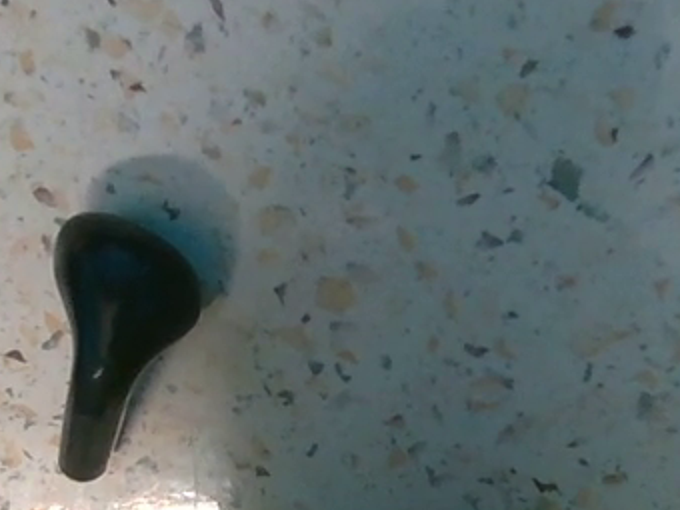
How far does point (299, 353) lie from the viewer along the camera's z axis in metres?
0.088

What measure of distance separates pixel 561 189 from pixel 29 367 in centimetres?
6.5

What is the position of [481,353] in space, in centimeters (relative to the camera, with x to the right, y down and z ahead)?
(1.5, 1.1, 8.4)

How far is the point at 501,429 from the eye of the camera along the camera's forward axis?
0.085m

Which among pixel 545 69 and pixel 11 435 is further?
pixel 11 435

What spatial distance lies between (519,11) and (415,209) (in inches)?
0.85

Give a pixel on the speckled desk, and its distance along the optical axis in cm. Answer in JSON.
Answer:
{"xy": [587, 209], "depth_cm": 7.9}

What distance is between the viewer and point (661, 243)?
7.8 centimetres

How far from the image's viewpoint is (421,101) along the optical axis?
8.0 cm

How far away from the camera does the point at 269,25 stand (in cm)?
8.1

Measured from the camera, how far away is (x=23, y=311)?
0.094 meters

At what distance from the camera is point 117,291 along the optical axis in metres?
0.079

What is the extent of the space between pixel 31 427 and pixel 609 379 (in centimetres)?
6.9

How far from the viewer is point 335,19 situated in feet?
0.263

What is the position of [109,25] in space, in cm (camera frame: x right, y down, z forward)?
(-2.4, -2.3, 8.5)

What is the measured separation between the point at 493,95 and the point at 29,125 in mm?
50
